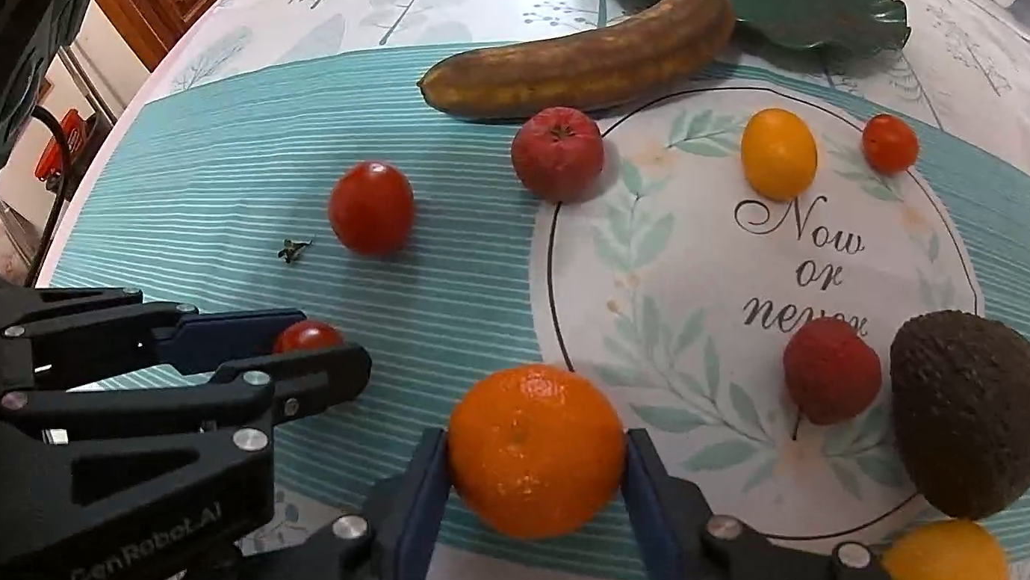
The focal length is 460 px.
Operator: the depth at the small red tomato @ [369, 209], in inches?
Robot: 5.8in
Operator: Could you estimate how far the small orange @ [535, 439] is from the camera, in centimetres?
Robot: 10.1cm
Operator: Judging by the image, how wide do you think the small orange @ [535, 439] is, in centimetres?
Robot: 4.3cm
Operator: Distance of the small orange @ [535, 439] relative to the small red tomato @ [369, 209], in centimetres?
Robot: 9.8cm
